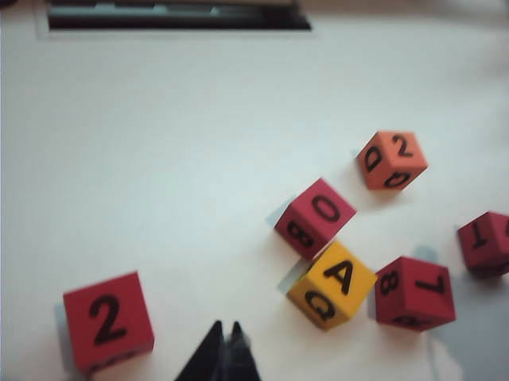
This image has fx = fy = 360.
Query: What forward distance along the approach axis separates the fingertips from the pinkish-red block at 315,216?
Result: 223mm
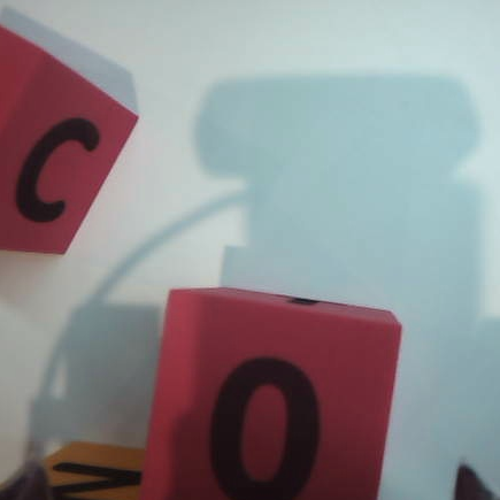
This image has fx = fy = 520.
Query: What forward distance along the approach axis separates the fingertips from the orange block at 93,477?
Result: 26mm
